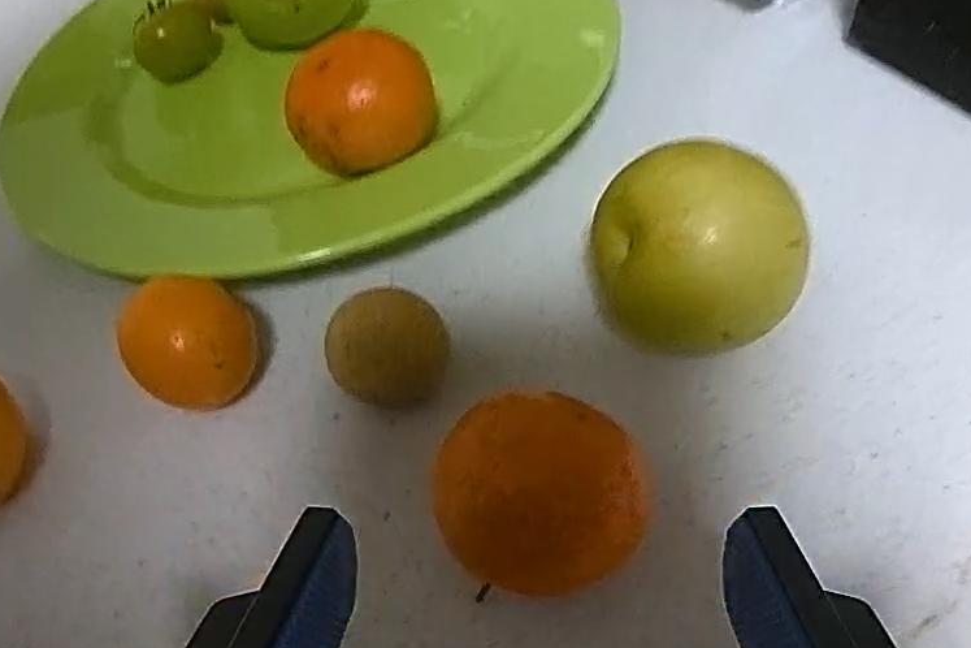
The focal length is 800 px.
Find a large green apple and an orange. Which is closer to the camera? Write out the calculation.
Large green apple: at (697, 230), depth ≈ 16.4 cm
Orange: at (538, 478), depth ≈ 13.5 cm
Depths: 13.5 < 16.4
Closer: orange
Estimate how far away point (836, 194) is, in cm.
23.0
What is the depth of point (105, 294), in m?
0.208
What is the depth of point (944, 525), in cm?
16.2
